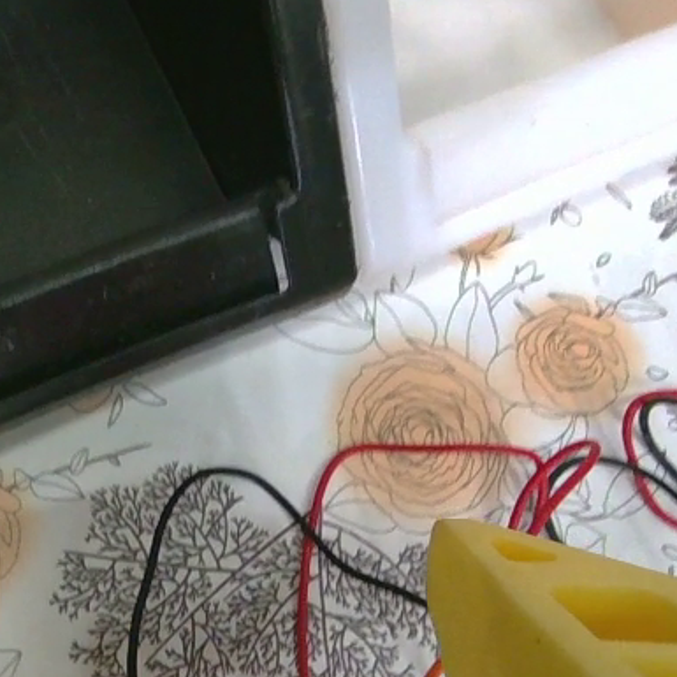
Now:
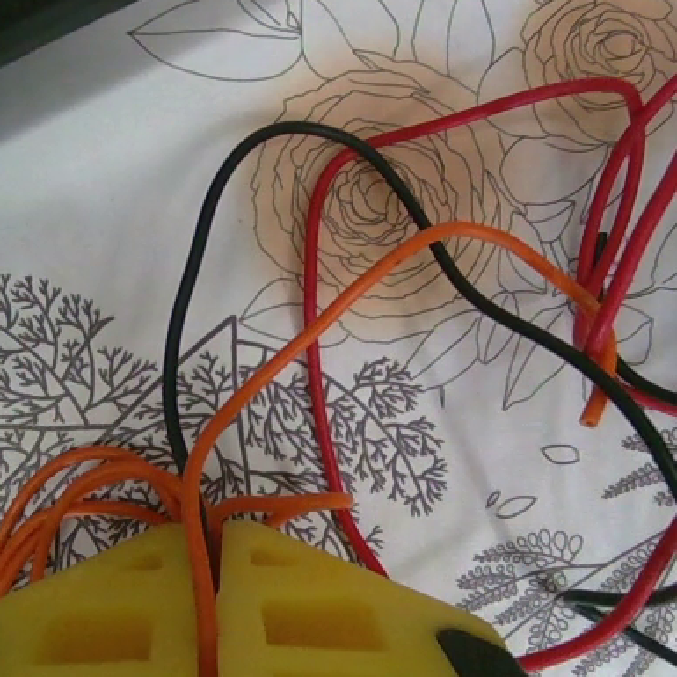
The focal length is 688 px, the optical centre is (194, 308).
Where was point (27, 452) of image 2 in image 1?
[178, 583]
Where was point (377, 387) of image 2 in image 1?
[414, 564]
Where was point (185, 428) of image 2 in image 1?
[284, 578]
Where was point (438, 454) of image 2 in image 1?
hidden
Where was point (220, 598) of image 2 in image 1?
on the gripper
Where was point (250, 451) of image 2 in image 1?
[326, 599]
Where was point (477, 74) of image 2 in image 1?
[486, 360]
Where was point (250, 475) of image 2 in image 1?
[325, 616]
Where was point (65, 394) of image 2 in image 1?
[207, 546]
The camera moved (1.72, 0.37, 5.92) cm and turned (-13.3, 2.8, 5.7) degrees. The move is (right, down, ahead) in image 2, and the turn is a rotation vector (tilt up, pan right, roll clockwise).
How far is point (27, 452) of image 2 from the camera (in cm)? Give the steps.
Same point in image 1: (178, 583)
Lens distortion: small
With the camera's turn undone = (178, 583) rotated by (13.3, -2.8, -5.7) degrees = (164, 413)
Parallax in x = 164 − 27 = 137 px
Pixels from centre = 164 − 194 = -30 px
Depth = (focal length × move right − pixels from centre × move ahead) ÷ parallax = (688 × 1.72 − (-30) × 5.92) ÷ 137 = (1183.36 − (-177.6)) ÷ 137 = 1360.96 ÷ 137 = 9.9 cm
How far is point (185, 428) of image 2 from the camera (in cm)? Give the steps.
Same point in image 1: (284, 578)
Lens distortion: small
With the camera's turn undone = (284, 578) rotated by (13.3, -2.8, -5.7) degrees = (263, 398)
Parallax in x = 263 − 185 = 78 px
Pixels from centre = 263 − 194 = 69 px
Depth = (focal length × move right − pixels from centre × move ahead) ÷ parallax = (688 × 1.72 − 69 × 5.92) ÷ 78 = (1183.36 − 408.48) ÷ 78 = 774.88 ÷ 78 = 9.9 cm
